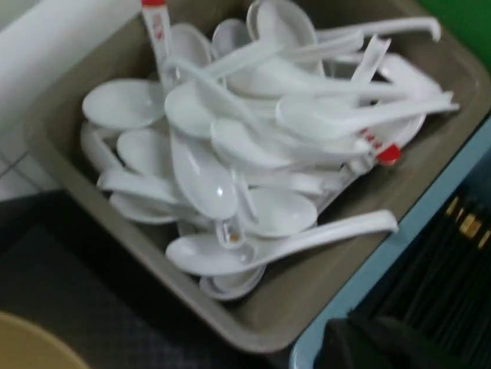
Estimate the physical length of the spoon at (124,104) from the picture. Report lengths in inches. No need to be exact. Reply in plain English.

2 inches, roughly.

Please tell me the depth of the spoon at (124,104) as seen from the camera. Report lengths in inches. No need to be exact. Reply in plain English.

Approximately 15 inches.

